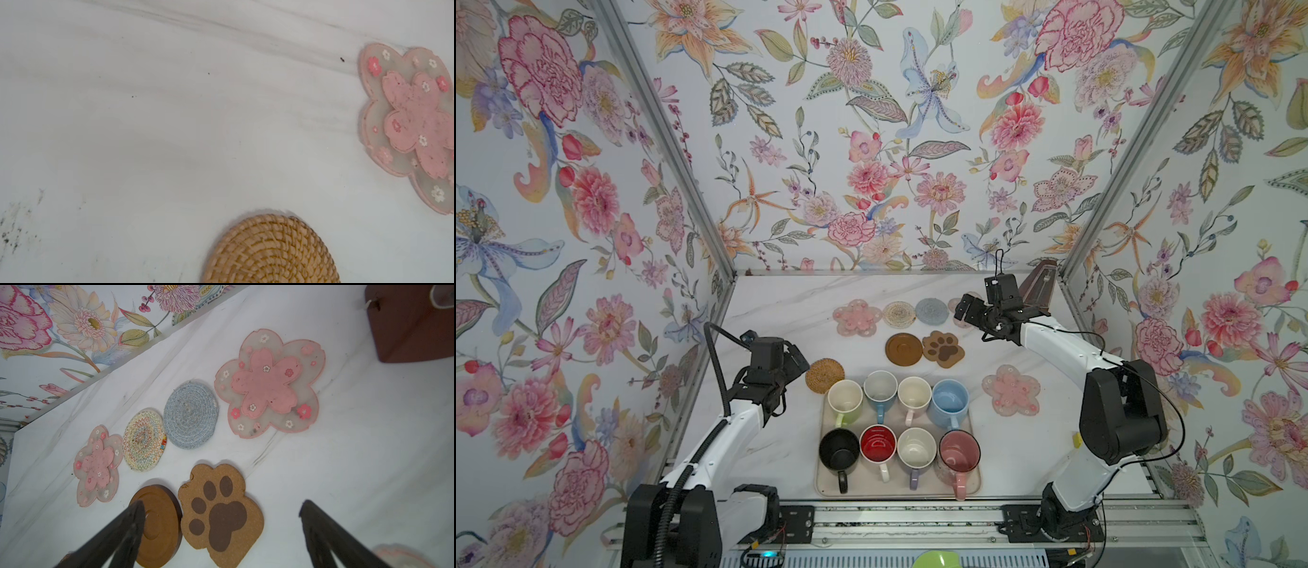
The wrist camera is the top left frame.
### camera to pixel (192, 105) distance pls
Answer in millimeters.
229 millimeters

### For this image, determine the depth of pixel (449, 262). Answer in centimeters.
29.6 centimeters

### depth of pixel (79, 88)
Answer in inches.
7.8 inches

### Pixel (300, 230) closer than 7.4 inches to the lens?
no

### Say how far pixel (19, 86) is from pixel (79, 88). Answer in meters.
0.035 meters

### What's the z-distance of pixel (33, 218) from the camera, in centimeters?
17.1 centimeters

